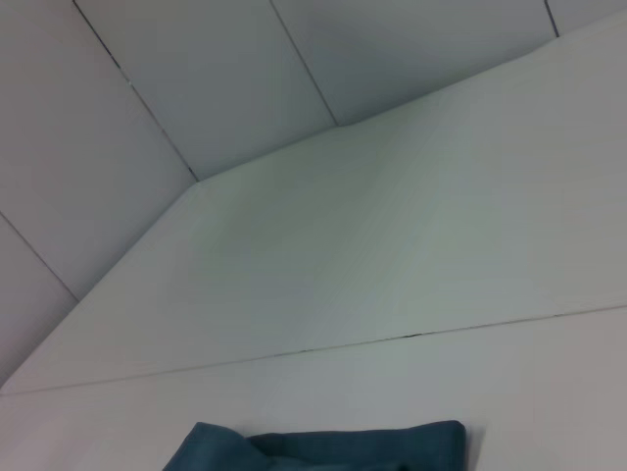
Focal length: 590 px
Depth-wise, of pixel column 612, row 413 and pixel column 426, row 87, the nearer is pixel column 612, row 413.
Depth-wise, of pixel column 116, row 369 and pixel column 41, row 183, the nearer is pixel column 116, row 369.
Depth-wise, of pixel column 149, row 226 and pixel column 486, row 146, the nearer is pixel column 486, row 146.
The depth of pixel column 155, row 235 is 1126 millimetres.
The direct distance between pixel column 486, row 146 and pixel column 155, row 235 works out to 671 millimetres.
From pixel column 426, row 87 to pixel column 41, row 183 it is 673 millimetres.
